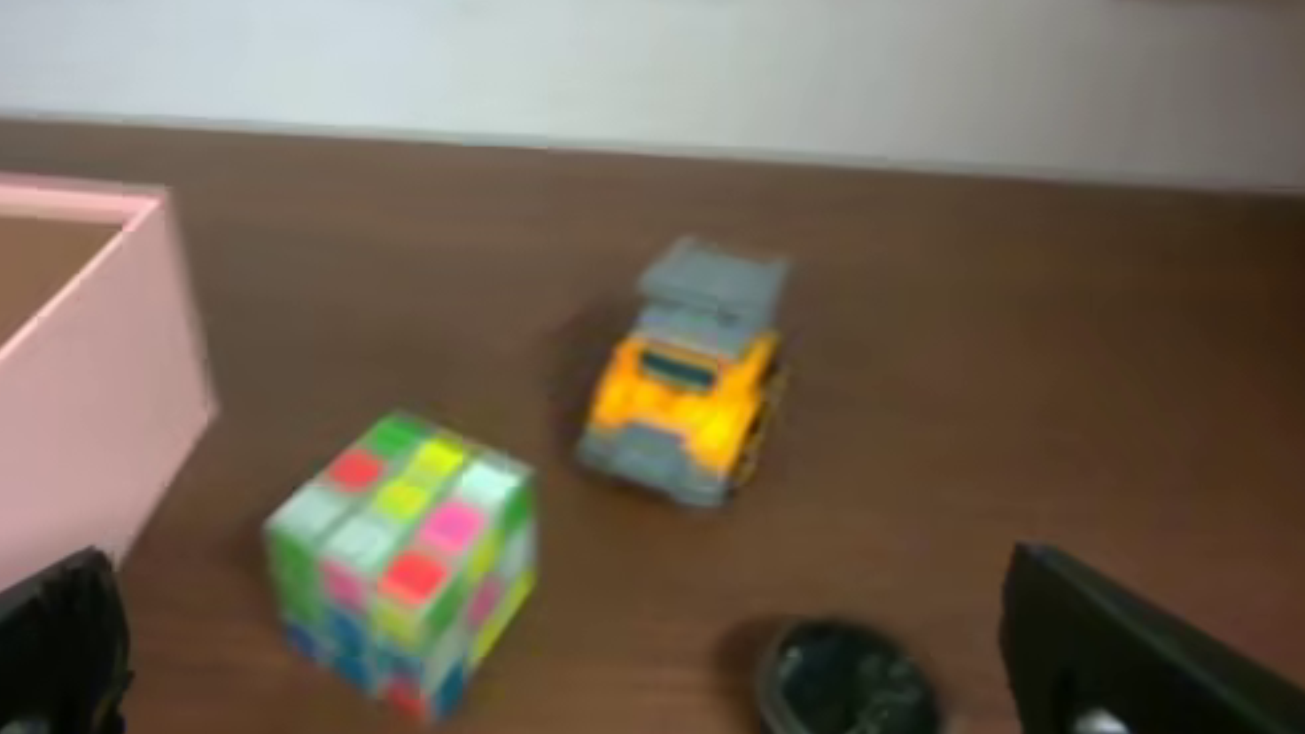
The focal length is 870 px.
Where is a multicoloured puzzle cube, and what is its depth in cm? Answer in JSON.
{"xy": [402, 538], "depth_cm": 24.3}
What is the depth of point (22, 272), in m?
0.332
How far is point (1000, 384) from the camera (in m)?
0.410
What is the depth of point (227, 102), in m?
0.619
